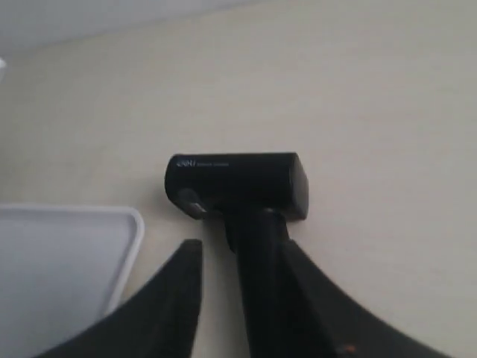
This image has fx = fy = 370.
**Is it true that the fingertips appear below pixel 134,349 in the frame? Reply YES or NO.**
NO.

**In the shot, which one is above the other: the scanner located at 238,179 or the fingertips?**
The scanner located at 238,179 appears above the fingertips in the shot.

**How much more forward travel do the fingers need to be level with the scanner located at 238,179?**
In the pointing direction, the distance still to close between the jaws and the scanner located at 238,179 is 5 inches.

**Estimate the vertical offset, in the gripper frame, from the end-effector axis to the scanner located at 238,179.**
The up/down move of the end effector in its own frame that lines it up with the scanner located at 238,179 is 1 inch down.

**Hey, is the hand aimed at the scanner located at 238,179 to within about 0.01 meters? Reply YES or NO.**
NO

